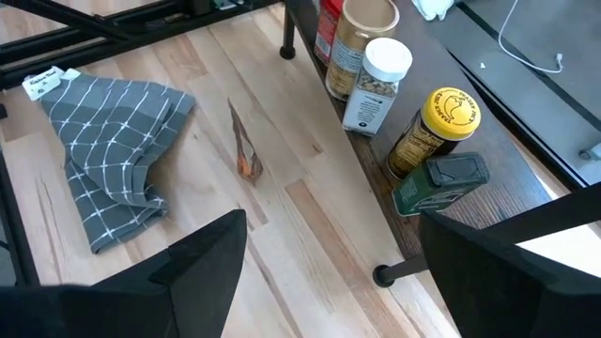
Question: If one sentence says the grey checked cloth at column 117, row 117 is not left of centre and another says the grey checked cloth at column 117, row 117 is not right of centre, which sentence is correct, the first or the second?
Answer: The second

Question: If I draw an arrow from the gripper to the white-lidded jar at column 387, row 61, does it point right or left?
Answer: Right

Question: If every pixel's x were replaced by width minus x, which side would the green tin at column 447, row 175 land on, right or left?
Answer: Left

